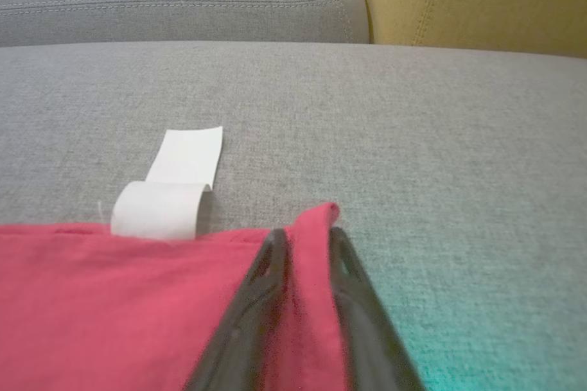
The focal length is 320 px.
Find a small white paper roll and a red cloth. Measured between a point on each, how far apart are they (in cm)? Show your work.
Small white paper roll: at (157, 207), depth ≈ 10.2 cm
Red cloth: at (54, 317), depth ≈ 8.5 cm
Offset across the image ≈ 3.7 cm
Depth offset = 10.2 − 8.5 = 1.7 cm
Distance = √(offset across the image² + depth offset²) = √(3.7² + 1.7²) = 4.1 cm
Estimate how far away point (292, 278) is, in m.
0.086
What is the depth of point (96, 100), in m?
0.154
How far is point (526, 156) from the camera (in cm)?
14.1
